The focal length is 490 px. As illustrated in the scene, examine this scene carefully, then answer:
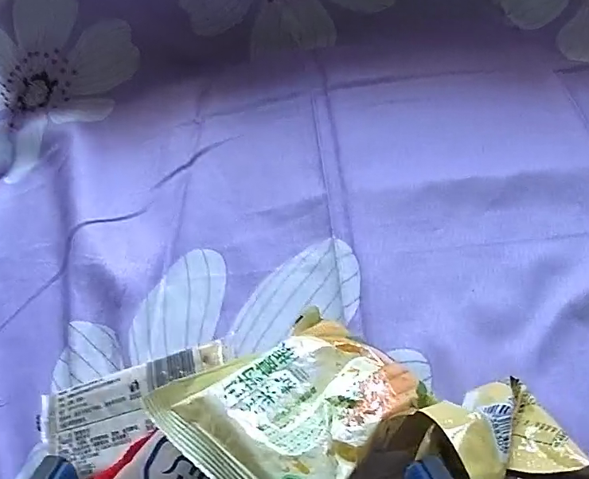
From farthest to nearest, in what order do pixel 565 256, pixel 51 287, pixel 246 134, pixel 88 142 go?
pixel 88 142 → pixel 246 134 → pixel 51 287 → pixel 565 256

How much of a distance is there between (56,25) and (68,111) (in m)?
0.11

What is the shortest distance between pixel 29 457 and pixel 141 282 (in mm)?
122

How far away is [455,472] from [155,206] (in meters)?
0.26

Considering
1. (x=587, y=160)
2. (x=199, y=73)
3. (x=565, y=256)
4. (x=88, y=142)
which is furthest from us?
(x=199, y=73)

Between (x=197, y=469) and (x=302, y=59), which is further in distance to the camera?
(x=302, y=59)

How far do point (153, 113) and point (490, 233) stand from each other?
300 millimetres

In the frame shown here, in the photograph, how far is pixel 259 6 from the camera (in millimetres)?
419

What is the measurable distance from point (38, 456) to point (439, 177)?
27.0 centimetres

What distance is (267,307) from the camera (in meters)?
0.24

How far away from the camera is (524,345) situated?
0.19m

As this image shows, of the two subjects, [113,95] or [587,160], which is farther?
[113,95]

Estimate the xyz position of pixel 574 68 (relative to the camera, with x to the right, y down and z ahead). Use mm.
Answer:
(201, -132, 298)

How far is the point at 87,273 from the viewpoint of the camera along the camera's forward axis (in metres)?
0.28

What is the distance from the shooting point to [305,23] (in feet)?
1.41

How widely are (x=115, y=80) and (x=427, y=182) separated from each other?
359 millimetres

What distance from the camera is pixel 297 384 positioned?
0.18 meters

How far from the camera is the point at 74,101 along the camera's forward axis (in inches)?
18.59

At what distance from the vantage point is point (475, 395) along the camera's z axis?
15.3cm

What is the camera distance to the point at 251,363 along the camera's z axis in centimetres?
18.3

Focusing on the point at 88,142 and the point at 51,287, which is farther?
the point at 88,142

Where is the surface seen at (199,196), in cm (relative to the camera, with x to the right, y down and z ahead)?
(-6.1, -2.9, 31.5)

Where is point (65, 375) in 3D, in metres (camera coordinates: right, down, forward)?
(-0.133, 0.075, 0.254)
